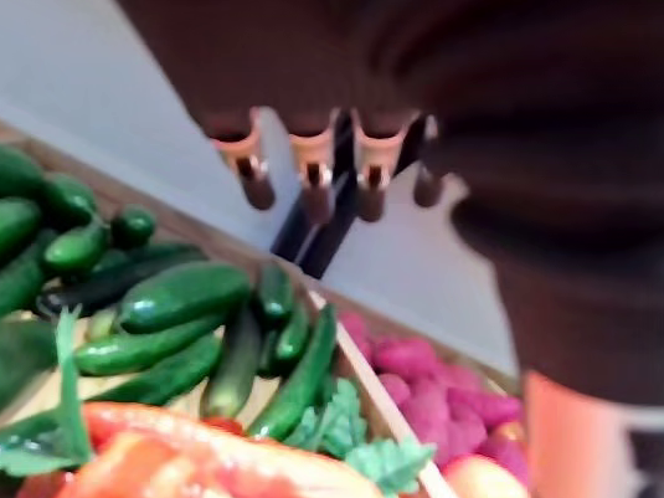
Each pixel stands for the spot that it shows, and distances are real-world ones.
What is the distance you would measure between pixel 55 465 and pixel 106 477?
0.014 metres

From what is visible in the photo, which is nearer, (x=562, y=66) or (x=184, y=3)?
(x=562, y=66)

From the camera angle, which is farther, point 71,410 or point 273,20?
point 71,410

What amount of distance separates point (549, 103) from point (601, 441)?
0.225 ft

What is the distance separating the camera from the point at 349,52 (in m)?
0.069

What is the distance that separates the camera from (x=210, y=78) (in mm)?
85

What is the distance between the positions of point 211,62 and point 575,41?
6.5cm

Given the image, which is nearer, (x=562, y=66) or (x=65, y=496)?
(x=562, y=66)

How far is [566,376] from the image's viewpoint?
0.241 ft

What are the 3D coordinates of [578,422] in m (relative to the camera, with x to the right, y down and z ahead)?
(0.051, 0.036, 0.077)

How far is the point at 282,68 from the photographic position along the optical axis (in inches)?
3.07

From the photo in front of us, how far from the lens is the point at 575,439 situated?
3.09 inches

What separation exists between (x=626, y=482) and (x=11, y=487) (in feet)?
0.505

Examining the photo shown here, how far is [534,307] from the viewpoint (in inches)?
2.66

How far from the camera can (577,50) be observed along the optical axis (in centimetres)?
4.7

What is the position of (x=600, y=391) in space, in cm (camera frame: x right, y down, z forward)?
(5.1, 2.7, 7.2)

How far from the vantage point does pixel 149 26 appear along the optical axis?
76 millimetres
